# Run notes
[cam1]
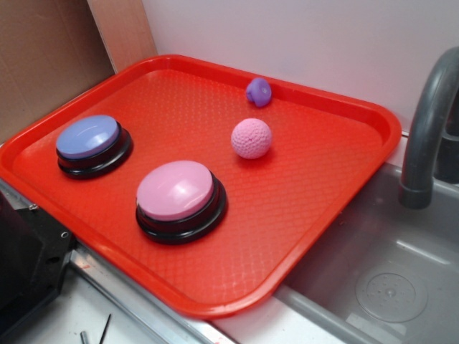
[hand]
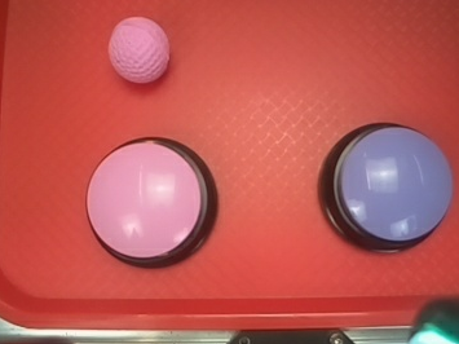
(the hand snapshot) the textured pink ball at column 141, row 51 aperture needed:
4.2 cm
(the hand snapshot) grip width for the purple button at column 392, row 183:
7.7 cm
